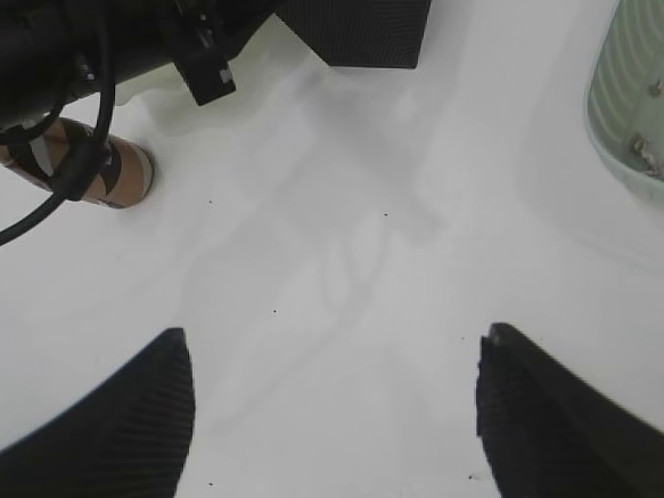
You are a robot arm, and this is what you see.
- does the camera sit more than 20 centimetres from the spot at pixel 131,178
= yep
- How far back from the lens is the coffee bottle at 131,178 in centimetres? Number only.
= 45.8
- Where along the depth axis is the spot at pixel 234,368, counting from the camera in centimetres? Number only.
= 41.8
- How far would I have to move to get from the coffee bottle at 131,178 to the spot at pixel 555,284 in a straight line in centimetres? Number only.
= 33.0
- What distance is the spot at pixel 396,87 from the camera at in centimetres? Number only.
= 39.2
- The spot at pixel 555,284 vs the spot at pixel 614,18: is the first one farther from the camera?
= yep
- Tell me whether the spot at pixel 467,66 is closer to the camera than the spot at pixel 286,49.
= yep
